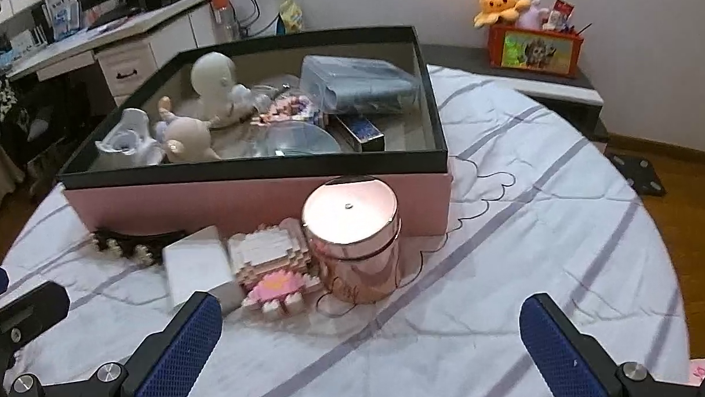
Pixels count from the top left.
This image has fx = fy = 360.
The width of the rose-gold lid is 43 millimetres.
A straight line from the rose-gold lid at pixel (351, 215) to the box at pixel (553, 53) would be 1208 millimetres long.
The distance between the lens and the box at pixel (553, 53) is 1046 millimetres.
